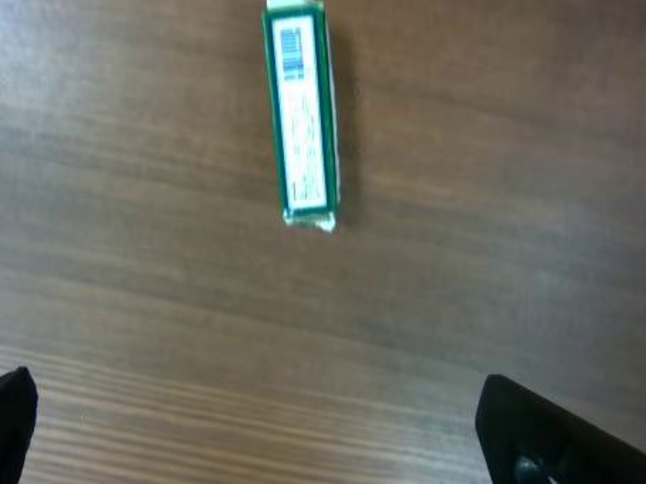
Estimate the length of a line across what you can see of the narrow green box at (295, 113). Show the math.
Real span ≈ 2.8 cm
Opposite edges: (273, 115), (335, 110)
Span in pixels = sqrt((335 - 273)^2 + (115 - 110)^2) = 62 px
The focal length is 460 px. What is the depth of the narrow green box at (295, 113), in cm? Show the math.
Depth = focal length * real span / span in pixels = 460 * 2.8 / 62 = 20.8 cm
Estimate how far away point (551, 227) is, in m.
0.245
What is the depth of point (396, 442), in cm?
27.2
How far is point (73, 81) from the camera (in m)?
0.237
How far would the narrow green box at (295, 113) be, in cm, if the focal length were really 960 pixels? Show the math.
Depth = focal length * real span / span in pixels = 960 * 2.8 / 62 = 43.4 cm
